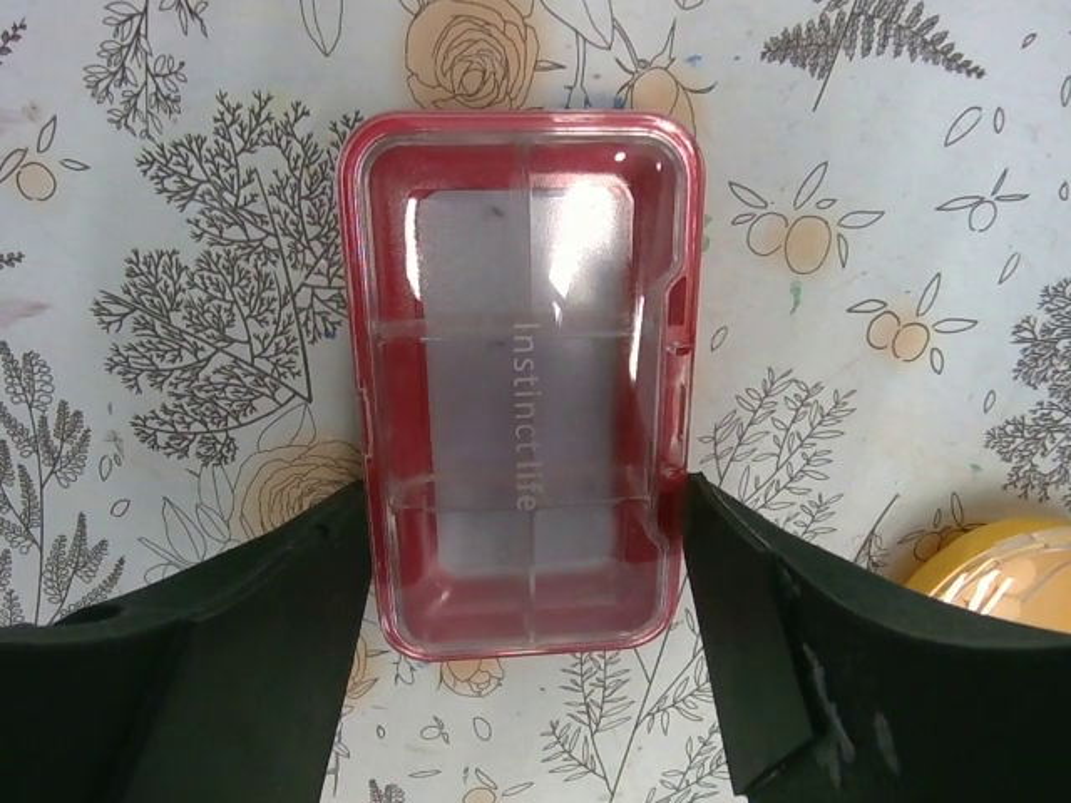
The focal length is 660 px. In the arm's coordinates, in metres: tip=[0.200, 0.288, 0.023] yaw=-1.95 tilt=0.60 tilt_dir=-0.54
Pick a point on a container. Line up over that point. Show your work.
Container: at (522, 243)
Spot straight below the gripper: (529, 489)
Offset right in the picture ≈ -0.001 m
Offset up in the picture ≈ 0.054 m
Picture right, in the arm's axes = (cos(yaw), sin(yaw)) = (cos(-1.95), sin(-1.95)) = (-0.370, -0.929)
Picture up, in the arm's axes = (-sin(yaw), cos(yaw)) = (0.929, -0.370)
Move = offset right * picture right + offset up * picture up = -0.001 * (-0.370, -0.929) + 0.054 * (0.929, -0.370) = (0.051, -0.019) m
Target = tip + move = (0.200, 0.288) + (0.051, -0.019) = (0.251, 0.269) m
Distance to move = sqrt(0.051^2 + (-0.019)^2) = 0.054 m
Lined up before the move (within 0.02 m)? 0.054 >= 0.02, so no
